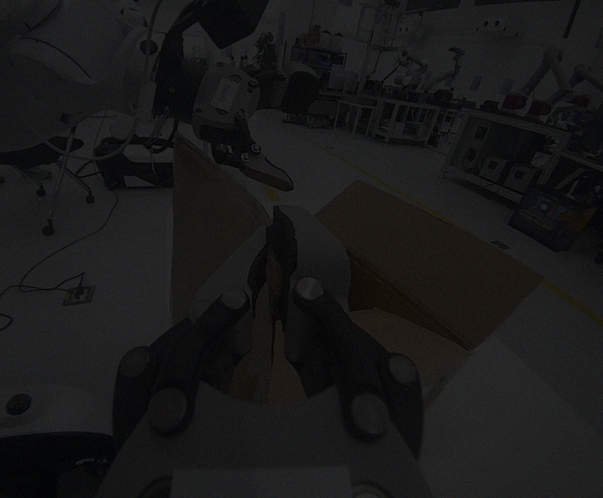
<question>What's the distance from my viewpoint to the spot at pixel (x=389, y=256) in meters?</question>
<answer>It's 0.37 metres away.</answer>
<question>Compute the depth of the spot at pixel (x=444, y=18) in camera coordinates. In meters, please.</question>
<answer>5.26 metres.</answer>
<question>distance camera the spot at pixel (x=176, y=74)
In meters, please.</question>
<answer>The depth is 0.22 metres.</answer>
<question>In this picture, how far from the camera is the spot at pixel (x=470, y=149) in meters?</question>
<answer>Maybe 3.30 metres.</answer>
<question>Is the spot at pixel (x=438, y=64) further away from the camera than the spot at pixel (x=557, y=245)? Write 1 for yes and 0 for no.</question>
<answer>1</answer>
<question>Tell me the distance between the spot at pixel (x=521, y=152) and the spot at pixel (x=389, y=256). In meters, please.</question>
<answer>Looks like 3.84 metres.</answer>
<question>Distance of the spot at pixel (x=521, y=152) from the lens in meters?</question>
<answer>It's 3.13 metres away.</answer>
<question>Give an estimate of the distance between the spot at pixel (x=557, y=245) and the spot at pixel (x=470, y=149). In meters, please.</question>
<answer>That's roughly 1.55 metres.</answer>
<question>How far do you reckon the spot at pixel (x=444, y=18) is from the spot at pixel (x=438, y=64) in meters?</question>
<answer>Just about 1.02 metres.</answer>
